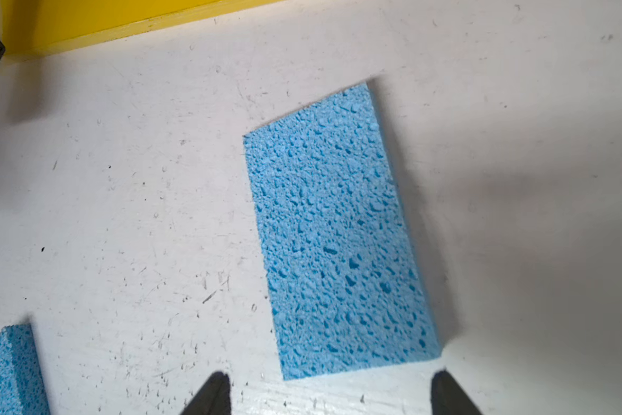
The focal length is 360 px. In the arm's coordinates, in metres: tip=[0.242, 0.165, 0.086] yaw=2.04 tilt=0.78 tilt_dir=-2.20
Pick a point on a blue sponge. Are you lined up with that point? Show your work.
Blue sponge: at (351, 317)
Going straight down, the gripper lands at: (389, 342)
Gap right in the image ≈ -0.017 m
Gap up in the image ≈ 0.009 m
Image right, in the arm's axes = (cos(yaw), sin(yaw)) = (cos(2.04), sin(2.04)) = (-0.452, 0.892)
Image up, in the arm's axes = (-sin(yaw), cos(yaw)) = (-0.892, -0.452)
Move = gap right * image right + gap up * image up = -0.017 * (-0.452, 0.892) + 0.009 * (-0.892, -0.452) = (0.000, -0.019) m
Target = tip + move = (0.242, 0.165) + (0.000, -0.019) = (0.242, 0.146) m
Length of the move = sqrt(0.000^2 + (-0.019)^2) = 0.019 m
Lined up (within 0.02 m)? 0.019 < 0.02, so yes
